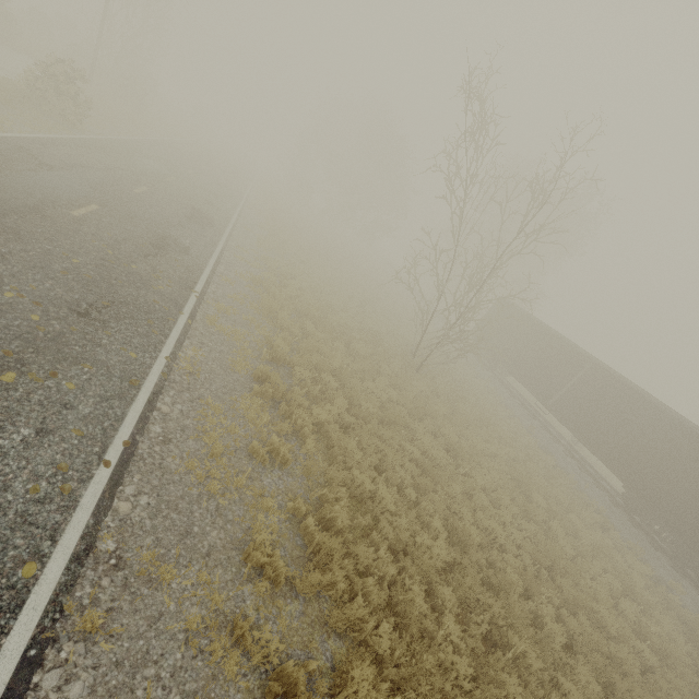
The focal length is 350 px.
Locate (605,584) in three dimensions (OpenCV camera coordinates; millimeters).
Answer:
(7689, 7066, 10492)

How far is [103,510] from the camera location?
445 centimetres

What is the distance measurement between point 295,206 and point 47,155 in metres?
31.5

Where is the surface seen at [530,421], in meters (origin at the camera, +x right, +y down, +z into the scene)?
(10.95, 4.33, 21.17)

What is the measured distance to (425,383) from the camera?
1536cm

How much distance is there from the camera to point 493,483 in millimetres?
11602

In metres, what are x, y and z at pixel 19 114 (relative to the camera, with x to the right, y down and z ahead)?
(-13.29, -9.47, 14.06)

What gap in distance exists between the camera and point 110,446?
510 cm

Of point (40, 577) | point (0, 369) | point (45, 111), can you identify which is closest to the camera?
point (40, 577)

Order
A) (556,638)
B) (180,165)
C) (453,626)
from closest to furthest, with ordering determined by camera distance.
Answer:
(453,626)
(556,638)
(180,165)

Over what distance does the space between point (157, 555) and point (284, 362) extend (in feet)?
20.8

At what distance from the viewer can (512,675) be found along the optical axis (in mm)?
5938

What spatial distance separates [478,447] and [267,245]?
14.8m

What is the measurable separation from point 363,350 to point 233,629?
10.7 meters

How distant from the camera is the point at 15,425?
14.8 feet

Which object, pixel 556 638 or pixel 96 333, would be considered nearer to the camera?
pixel 96 333

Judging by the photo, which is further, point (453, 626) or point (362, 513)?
point (362, 513)

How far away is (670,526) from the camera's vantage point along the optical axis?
47.0 ft

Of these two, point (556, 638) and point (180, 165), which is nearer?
point (556, 638)

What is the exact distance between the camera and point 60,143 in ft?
45.1

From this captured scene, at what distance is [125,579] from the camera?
4.08m
